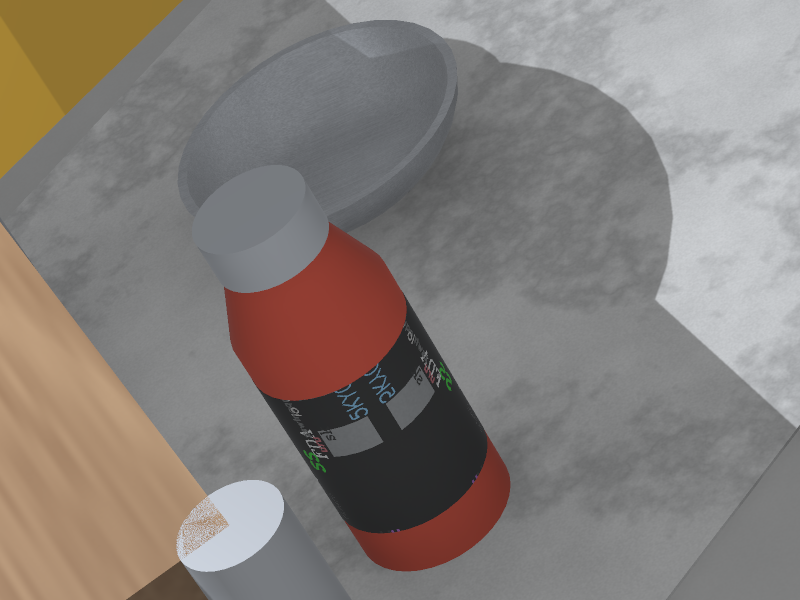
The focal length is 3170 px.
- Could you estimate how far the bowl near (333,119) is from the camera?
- 95.1 centimetres
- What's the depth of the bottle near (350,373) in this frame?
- 75.8 centimetres
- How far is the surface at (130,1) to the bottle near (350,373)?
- 68.5 centimetres
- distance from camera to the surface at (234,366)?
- 89.4 centimetres
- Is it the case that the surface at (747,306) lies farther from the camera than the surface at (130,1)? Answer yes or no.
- no
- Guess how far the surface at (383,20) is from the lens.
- 94.4 centimetres
